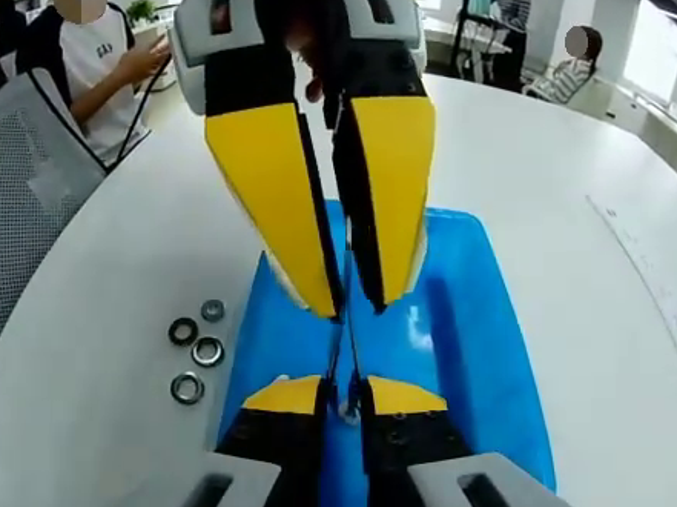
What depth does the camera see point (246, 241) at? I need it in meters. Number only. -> 0.232
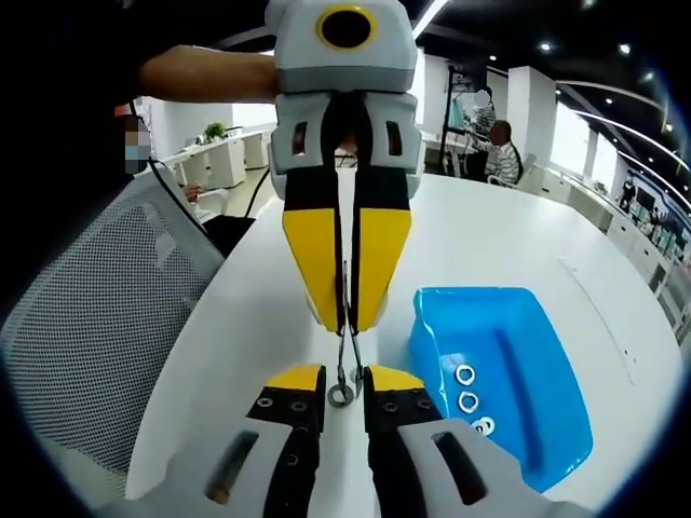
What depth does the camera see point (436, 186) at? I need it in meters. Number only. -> 0.557
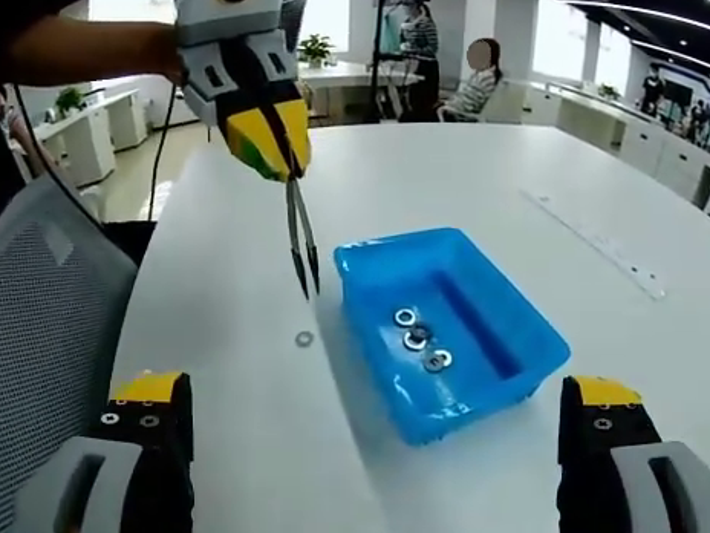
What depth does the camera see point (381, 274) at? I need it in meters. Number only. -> 0.298
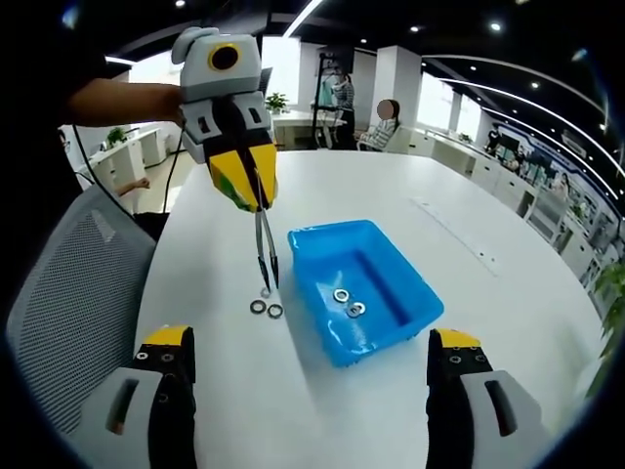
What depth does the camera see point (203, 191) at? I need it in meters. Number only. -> 0.452
